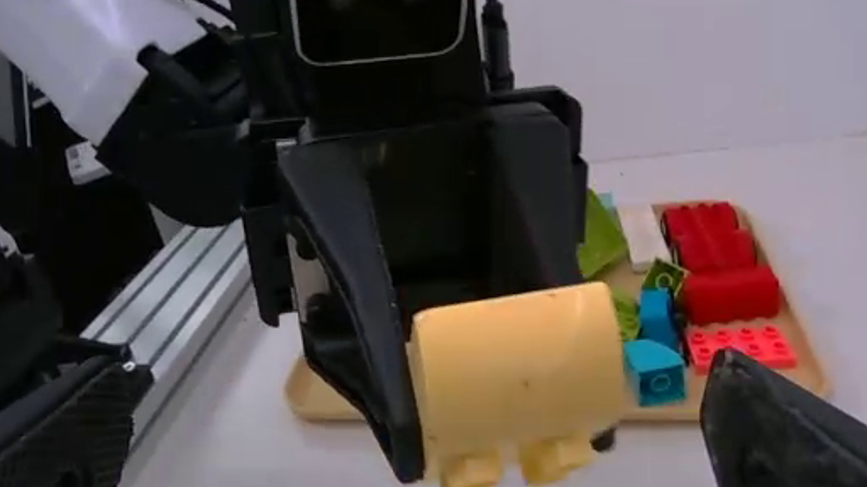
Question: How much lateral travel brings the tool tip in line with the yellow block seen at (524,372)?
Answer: 1.7cm to the right

